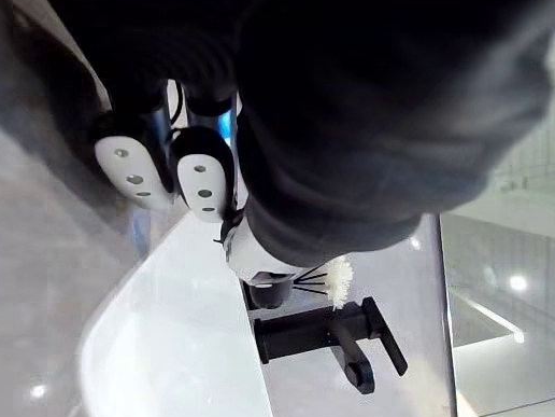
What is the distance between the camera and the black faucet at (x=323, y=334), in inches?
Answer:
Around 17.3 in.
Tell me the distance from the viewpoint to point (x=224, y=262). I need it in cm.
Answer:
Estimated at 35.0 cm.
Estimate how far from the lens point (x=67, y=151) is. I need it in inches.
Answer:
Looks like 4.1 in.
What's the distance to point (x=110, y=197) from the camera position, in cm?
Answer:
That's 14.2 cm.
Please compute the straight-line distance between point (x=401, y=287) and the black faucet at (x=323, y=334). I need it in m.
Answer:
Looks like 0.161 m.
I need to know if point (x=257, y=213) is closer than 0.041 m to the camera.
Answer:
No
